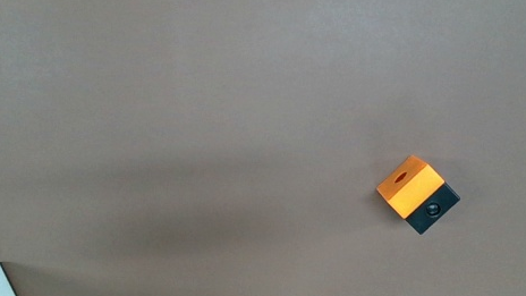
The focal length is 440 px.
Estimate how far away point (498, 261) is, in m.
0.65
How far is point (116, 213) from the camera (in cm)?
65.2
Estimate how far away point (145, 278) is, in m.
0.67
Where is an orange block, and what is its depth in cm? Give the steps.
Pixel: (414, 180)
Opposite edges: (389, 205), (429, 166)
Span in pixels = √((429 - 389)² + (205 - 166)²) = 56 px
Real span ≈ 7.0 cm
Distance from the camera = focal length · real span / span in pixels = 440 · 7.0 / 56 = 55.0 cm
